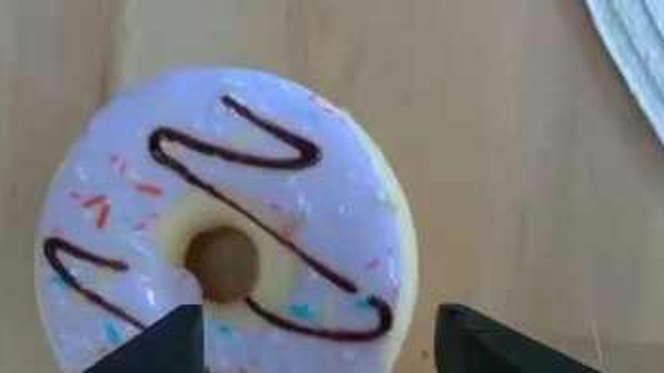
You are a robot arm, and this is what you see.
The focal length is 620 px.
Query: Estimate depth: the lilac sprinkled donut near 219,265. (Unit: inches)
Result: Approximately 4.9 inches.
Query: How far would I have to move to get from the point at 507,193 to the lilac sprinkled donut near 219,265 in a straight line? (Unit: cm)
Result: approx 6.6 centimeters
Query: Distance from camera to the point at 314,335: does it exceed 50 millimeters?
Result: Yes.
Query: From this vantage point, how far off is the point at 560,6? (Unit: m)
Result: About 0.145 meters from the camera.
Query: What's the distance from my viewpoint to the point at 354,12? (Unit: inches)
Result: The depth is 5.9 inches.
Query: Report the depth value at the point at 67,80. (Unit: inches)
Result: It's 6.1 inches away.
